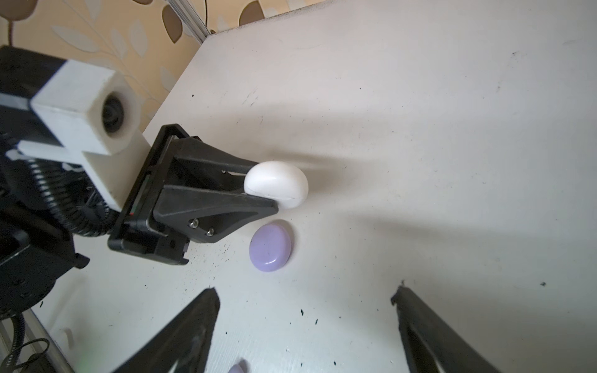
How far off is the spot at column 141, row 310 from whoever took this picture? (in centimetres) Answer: 27.9 centimetres
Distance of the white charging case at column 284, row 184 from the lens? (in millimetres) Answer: 150 millimetres
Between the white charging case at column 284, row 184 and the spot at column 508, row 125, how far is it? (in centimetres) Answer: 23.1 centimetres
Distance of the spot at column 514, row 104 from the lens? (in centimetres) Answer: 21.5 centimetres
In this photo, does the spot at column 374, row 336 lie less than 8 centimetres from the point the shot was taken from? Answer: no
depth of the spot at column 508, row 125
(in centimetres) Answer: 20.8 centimetres
